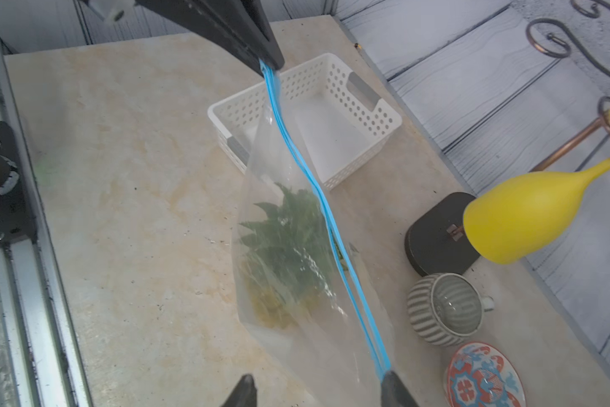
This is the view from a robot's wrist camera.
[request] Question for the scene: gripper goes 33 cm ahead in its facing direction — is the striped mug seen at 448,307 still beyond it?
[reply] no
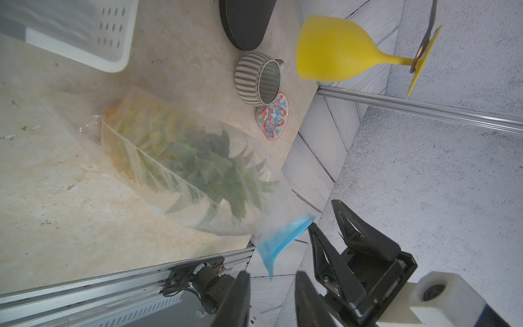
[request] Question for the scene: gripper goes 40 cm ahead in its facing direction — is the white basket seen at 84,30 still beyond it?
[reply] no
